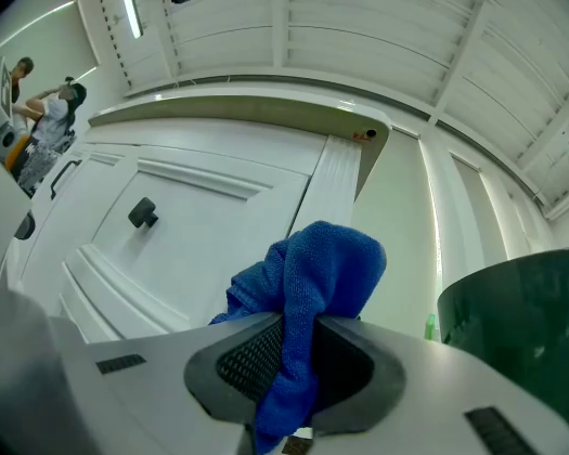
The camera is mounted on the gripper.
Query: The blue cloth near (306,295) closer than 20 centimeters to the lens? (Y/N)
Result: Y
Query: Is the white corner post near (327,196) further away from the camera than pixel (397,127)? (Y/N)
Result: N
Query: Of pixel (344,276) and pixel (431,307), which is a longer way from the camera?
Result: Probably pixel (431,307).
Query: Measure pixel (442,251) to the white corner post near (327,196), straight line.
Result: Approximately 114.5 centimeters.
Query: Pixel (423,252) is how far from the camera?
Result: It's 79.1 centimeters away.
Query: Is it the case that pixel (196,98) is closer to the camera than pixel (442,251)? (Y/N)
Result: Y
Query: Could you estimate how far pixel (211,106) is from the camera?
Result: I'd estimate 23.7 centimeters.
